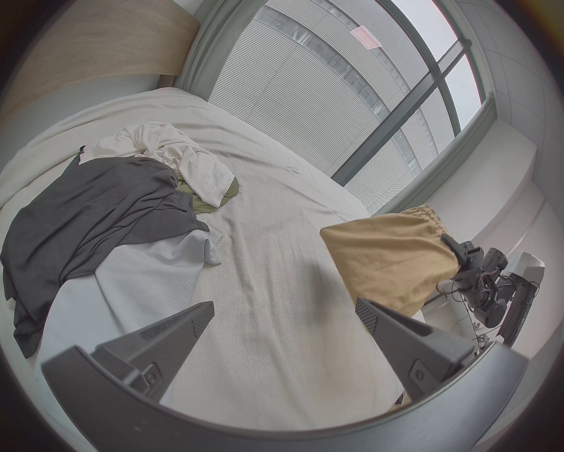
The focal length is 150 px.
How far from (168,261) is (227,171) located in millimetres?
268

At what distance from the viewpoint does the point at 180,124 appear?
405 millimetres

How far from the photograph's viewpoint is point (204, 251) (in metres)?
0.210

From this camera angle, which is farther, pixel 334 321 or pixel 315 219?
pixel 315 219

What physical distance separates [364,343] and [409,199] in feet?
6.019

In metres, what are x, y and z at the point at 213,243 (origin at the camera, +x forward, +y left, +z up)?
(0.248, 0.118, -0.029)

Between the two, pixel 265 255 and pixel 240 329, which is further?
pixel 265 255

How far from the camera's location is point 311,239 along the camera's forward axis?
0.446 metres

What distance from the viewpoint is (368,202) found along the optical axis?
5.321 ft

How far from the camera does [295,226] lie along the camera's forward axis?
0.436m

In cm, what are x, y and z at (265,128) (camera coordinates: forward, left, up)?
(107.5, 13.6, 77.7)

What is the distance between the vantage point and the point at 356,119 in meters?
1.083

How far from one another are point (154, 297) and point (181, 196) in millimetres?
173

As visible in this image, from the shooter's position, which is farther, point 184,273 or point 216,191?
point 216,191

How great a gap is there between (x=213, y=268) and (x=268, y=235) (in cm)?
15.2

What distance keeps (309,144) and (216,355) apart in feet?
4.676

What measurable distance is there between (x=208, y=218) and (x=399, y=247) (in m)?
0.355

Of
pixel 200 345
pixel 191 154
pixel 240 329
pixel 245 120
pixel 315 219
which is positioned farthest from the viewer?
pixel 245 120

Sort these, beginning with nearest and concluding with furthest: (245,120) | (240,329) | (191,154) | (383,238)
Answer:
(240,329), (383,238), (191,154), (245,120)

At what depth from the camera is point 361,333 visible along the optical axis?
12.31 inches

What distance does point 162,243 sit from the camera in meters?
0.174

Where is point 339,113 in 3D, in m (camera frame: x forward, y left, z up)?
(1.042, -0.476, 0.947)

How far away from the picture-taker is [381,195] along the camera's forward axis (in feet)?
5.122
